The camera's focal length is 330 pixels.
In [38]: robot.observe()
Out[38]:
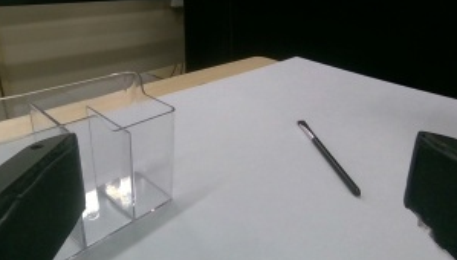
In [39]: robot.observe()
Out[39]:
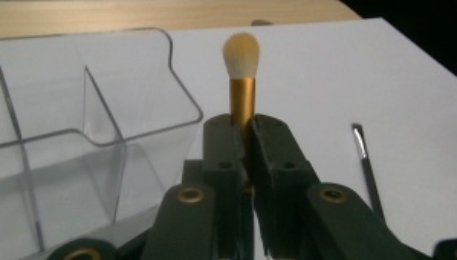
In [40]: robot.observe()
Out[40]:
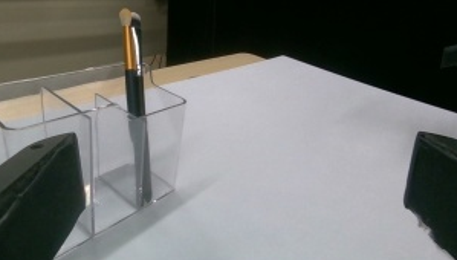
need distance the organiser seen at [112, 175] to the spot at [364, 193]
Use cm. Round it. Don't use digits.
Twenty-five centimetres
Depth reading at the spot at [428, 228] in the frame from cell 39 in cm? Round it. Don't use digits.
Twenty-nine centimetres
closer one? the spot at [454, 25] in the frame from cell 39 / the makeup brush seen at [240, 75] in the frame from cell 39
The makeup brush seen at [240, 75] in the frame from cell 39
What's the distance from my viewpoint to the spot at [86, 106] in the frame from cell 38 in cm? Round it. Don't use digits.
Twenty-five centimetres
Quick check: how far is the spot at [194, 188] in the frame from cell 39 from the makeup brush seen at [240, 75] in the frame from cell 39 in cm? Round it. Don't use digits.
Four centimetres
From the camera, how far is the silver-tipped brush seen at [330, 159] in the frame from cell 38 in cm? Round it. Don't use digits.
Thirty-six centimetres
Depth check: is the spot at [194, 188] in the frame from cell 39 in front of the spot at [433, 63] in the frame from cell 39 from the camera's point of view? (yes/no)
Yes
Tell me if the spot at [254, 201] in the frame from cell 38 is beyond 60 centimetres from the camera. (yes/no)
No
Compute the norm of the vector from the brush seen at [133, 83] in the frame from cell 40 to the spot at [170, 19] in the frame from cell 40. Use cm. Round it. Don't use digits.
One hundred twenty-nine centimetres
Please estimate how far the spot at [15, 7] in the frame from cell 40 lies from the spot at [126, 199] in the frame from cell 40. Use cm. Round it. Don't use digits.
One hundred forty centimetres
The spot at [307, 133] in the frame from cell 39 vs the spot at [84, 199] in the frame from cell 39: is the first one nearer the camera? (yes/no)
No
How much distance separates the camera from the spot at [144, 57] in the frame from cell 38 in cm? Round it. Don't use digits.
One hundred eighty-five centimetres
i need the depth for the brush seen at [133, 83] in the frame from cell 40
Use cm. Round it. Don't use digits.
Twenty-six centimetres
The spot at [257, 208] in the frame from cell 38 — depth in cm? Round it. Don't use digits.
Twenty-nine centimetres
